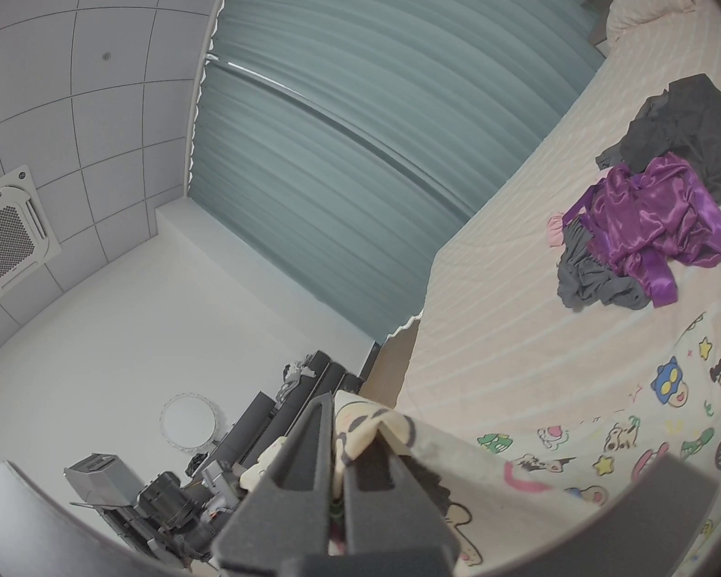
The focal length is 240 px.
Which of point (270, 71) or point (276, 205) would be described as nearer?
point (270, 71)

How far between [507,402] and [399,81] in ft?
5.323

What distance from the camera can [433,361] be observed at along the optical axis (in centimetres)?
70.8

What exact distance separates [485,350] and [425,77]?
147.3 cm

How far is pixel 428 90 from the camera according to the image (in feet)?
3.702

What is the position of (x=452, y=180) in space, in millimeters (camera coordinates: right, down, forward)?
(603, -676, 1402)

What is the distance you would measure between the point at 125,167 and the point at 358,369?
2933mm

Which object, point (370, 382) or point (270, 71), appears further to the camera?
point (370, 382)

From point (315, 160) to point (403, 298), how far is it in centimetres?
136.6

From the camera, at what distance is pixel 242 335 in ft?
7.267

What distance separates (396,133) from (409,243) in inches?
31.40

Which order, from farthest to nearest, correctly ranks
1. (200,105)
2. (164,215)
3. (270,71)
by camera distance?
(164,215) > (200,105) > (270,71)

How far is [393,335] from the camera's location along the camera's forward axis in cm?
243.4

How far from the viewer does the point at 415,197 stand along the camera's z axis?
157.0 cm

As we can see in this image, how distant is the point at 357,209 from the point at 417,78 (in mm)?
1001

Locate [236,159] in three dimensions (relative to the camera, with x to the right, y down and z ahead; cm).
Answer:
(-111.7, -118.4, 181.7)

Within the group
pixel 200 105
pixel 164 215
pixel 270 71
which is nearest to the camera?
pixel 270 71

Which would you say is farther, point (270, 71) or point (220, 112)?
point (220, 112)

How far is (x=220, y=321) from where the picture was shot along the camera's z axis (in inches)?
85.07

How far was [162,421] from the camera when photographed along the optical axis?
4.592 ft

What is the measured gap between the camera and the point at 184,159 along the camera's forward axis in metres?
1.928

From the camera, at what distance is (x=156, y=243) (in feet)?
7.089

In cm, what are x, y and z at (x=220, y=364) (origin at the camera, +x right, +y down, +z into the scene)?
(-129.6, 73.0, 195.6)
